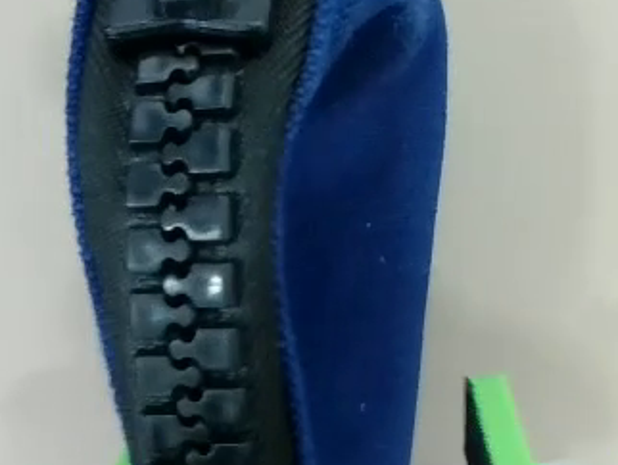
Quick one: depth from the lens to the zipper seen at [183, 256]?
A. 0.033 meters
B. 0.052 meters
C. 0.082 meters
C. 0.082 meters
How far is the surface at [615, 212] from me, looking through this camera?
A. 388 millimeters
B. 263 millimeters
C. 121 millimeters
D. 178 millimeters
D. 178 millimeters
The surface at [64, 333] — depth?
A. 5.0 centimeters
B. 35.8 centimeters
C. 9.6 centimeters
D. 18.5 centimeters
D. 18.5 centimeters
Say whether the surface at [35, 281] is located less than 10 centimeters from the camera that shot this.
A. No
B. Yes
A. No
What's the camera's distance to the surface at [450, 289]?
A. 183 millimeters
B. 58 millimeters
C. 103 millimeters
A. 183 millimeters
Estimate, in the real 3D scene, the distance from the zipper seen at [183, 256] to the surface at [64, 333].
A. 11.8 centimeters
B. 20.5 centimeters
A. 11.8 centimeters
